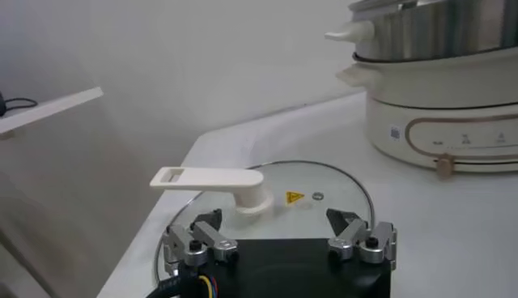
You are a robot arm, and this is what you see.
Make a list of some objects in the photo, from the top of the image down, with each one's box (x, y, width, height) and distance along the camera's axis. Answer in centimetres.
white electric cooker: [326, 0, 192, 176], 28.7 cm
stainless steel steamer pot: [326, 0, 192, 62], 32.3 cm
white shelf: [0, 87, 104, 47], 42.0 cm
glass pot lid: [155, 160, 220, 120], 39.2 cm

